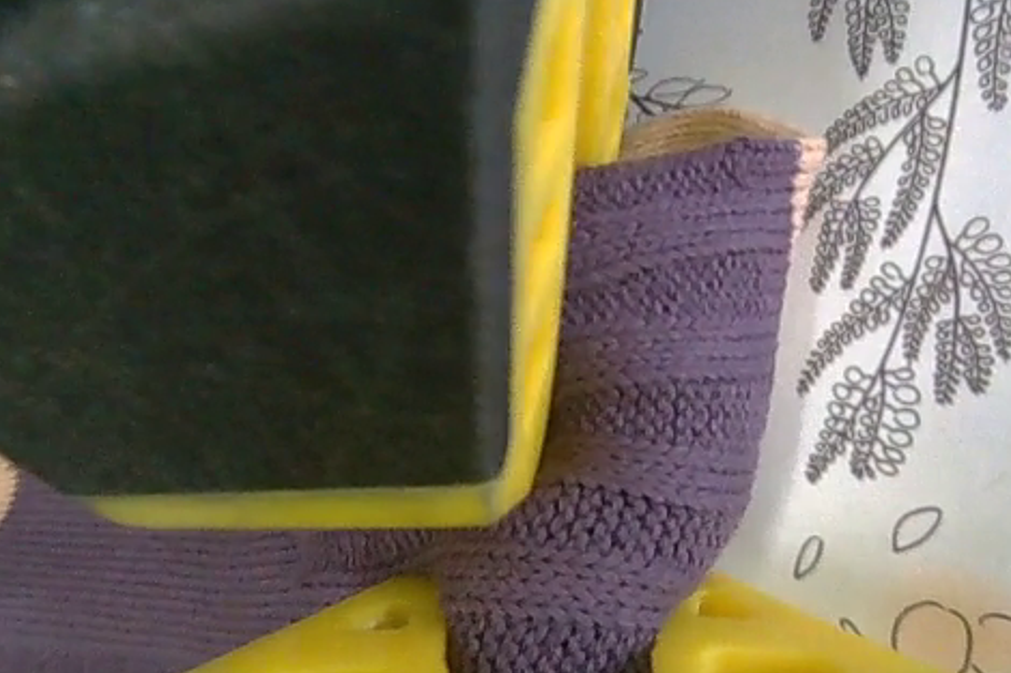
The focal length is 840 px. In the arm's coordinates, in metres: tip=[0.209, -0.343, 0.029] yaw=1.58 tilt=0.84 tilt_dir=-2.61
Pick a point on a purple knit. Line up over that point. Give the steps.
Purple knit: at (87, 609)
Where the gripper would land: (548, 615)
Offset right in the picture ≈ -0.092 m
Offset up in the picture ≈ -0.004 m
Picture right, in the arm's axes = (cos(yaw), sin(yaw)) = (cos(1.58), sin(1.58)) = (-0.009, 1.000)
Picture up, in the arm's axes = (-sin(yaw), cos(yaw)) = (-1.000, -0.009)
Move = offset right × picture right + offset up × picture up = -0.092 × (-0.009, 1.000) + (-0.004) × (-1.000, -0.009) = (0.005, -0.092) m
Target = tip + move = (0.209, -0.343) + (0.005, -0.092) = (0.214, -0.435) m
Length of the move = √(0.005² + (-0.092)²) = 0.092 m
Lined up before the move (within 0.02 m)? 0.092 ≥ 0.02, so no
